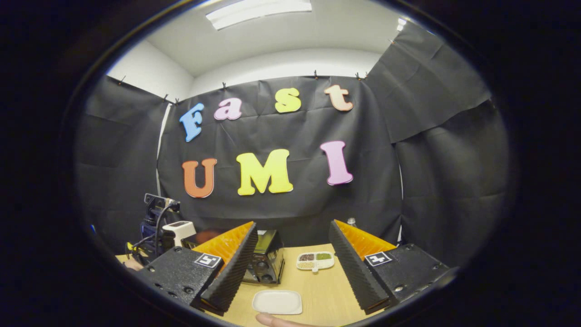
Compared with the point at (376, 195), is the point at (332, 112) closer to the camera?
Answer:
No
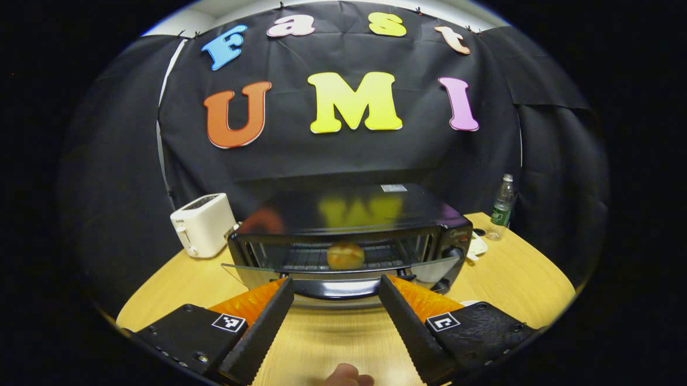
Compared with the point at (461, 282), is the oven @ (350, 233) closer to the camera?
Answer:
Yes
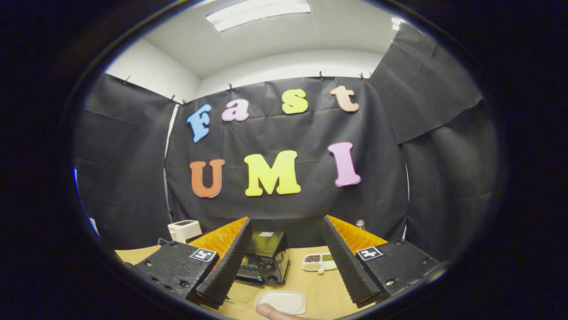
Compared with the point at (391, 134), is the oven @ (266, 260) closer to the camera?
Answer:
Yes
